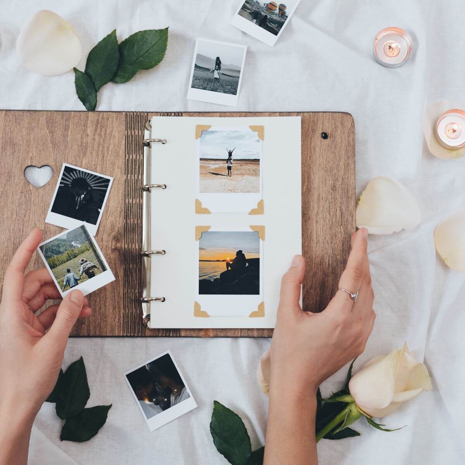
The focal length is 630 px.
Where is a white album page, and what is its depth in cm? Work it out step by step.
Location: (223, 219)
Opposite edges: (209, 327), (236, 118)
Apparent span = sqrt((236 - 209)^2 + (327 - 118)^2) = 211 px
Real span ≈ 20.5 cm
Depth = focal length * real span / apparent span = 630 * 20.5 / 211 = 61.2 cm
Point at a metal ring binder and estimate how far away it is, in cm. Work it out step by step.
Location: (147, 225)
Opposite edges: (146, 327), (148, 121)
Apparent span = sqrt((148 - 146)^2 + (327 - 121)^2) = 206 px
Real span ≈ 20.3 cm
Depth = focal length * real span / apparent span = 630 * 20.3 / 206 = 62.1 cm
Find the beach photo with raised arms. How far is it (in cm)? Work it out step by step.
Location: (229, 161)
Opposite edges: (227, 192), (232, 130)
Apparent span = sqrt((232 - 227)^2 + (192 - 130)^2) = 62 px
Real span ≈ 6.1 cm
Depth = focal length * real span / apparent span = 630 * 6.1 / 62 = 62.0 cm
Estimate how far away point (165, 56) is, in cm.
65.1
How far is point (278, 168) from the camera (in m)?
0.616
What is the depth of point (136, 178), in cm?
62.2
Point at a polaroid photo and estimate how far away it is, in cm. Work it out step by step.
Location: (230, 272)
Opposite edges: (229, 316), (231, 228)
Apparent span = sqrt((231 - 229)^2 + (316 - 228)^2) = 88 px
Real span ≈ 8.5 cm
Depth = focal length * real span / apparent span = 630 * 8.5 / 88 = 60.9 cm
